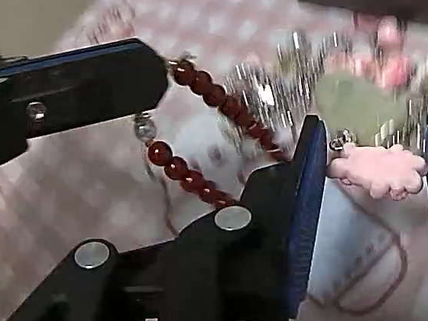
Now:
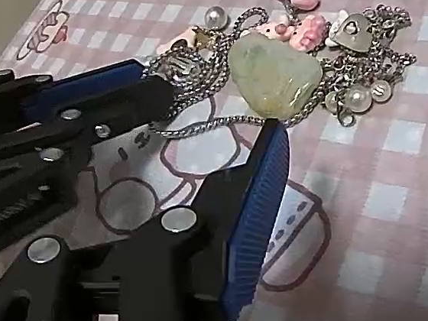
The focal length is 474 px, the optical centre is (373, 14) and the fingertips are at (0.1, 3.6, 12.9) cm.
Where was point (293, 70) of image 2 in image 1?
[379, 110]
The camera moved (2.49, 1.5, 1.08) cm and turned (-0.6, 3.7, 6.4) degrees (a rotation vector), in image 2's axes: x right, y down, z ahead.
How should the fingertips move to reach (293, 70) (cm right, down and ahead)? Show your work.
Match in image 1: (379, 110)
Lens distortion: small
Corrected for the turn = (379, 110) rotated by (0.6, -3.7, -6.4) degrees = (359, 105)
Parallax in x = 359 - 293 = 66 px
Pixels from centre = 359 - 373 = -14 px
Depth = (focal length * move right - pixels from centre * move ahead) / parallax = (474 * 2.49 - (-14) * 1.08) / 66 = (1180.26 - (-15.12)) / 66 = 1195.38 / 66 = 18.1 cm
Right of the camera = (x - centre x) * depth / focal length = (293 - 373) * 18.1 / 474 = -3.1 cm
Down from the camera = (y - centre y) * depth / focal length = (70 - 14) * 18.1 / 474 = 2.1 cm
Offset = (right, down, depth) - fingertips = (-3.1, 2.1, 18.1) - (0.1, 3.6, 12.9) = (-3.2, -1.5, 5.2) cm
If I closed now, would that point be between the fingertips? no
